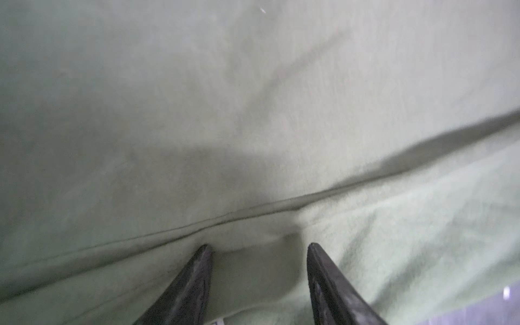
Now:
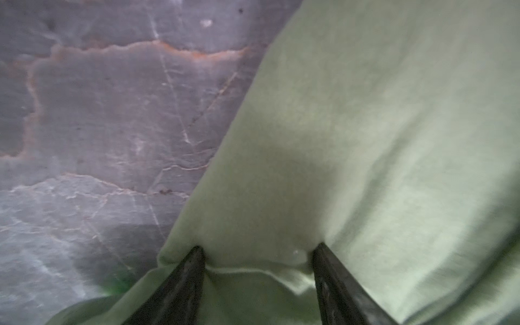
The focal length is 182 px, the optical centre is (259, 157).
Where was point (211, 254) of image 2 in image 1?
moved
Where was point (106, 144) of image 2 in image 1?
out of view
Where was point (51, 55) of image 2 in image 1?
out of view
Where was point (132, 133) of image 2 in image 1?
out of view
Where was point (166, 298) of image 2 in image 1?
on the gripper
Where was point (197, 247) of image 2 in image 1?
on the gripper
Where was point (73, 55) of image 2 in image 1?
out of view
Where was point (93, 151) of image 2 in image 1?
out of view
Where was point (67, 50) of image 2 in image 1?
out of view
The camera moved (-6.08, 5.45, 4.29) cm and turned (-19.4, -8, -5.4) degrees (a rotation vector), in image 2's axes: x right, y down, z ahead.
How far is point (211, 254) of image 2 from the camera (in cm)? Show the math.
In image 1: it moved, so can't triangulate
Depth by eye: about 9.3 cm
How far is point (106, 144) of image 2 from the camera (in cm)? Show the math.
In image 1: out of view, so can't triangulate
Depth by eye: about 7.6 cm
